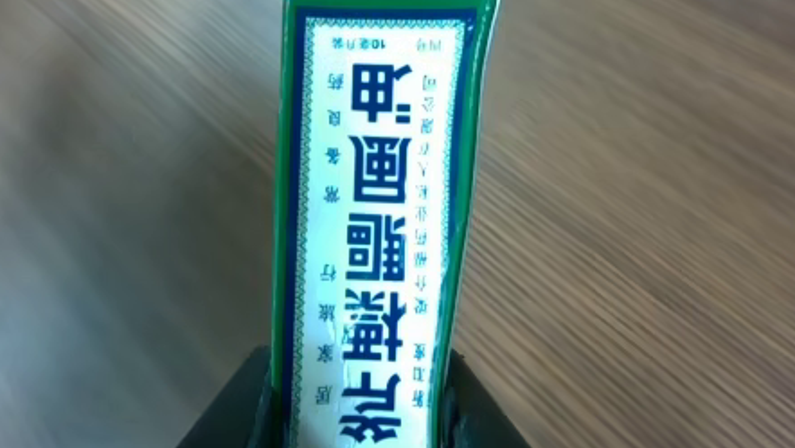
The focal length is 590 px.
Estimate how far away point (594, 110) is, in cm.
20.9
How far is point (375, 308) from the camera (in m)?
0.080
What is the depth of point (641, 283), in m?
0.183
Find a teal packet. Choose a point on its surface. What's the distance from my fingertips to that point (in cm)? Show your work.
Where the fingertips would meet: at (358, 376), depth ≈ 9.5 cm
Teal packet: at (384, 49), depth ≈ 7.9 cm
Ahead = object depth - fingertip depth = 7.9 - 9.5 = -1.6 cm
Right of the fingertips ≈ 0.3 cm
Down from the fingertips ≈ -5.0 cm
Straight-line distance = √(ahead² + right² + down²) = √((-1.6)² + 0.3² + (-5.0)²) = 5.3 cm
